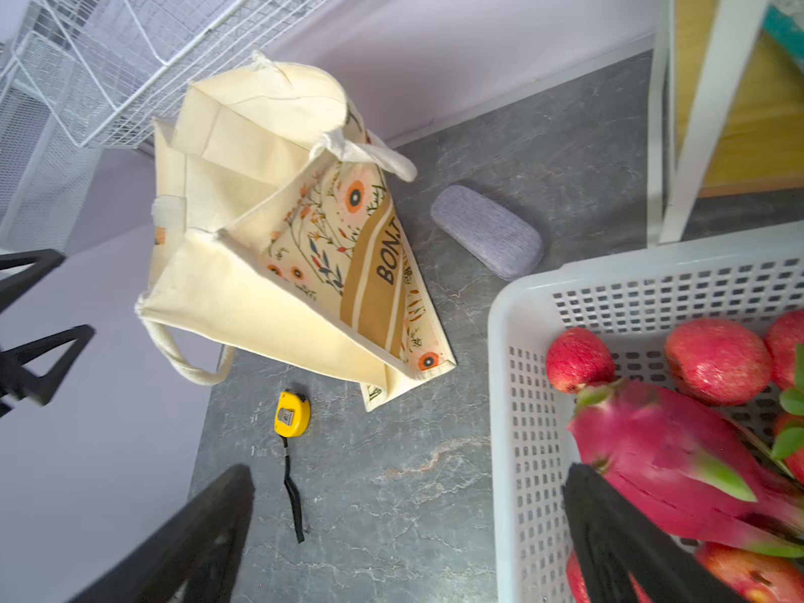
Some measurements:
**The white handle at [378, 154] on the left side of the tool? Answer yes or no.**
yes

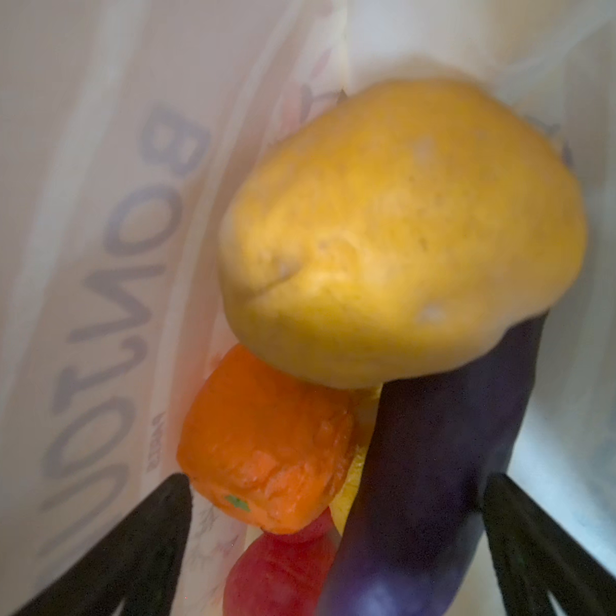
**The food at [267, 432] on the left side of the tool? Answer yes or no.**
yes

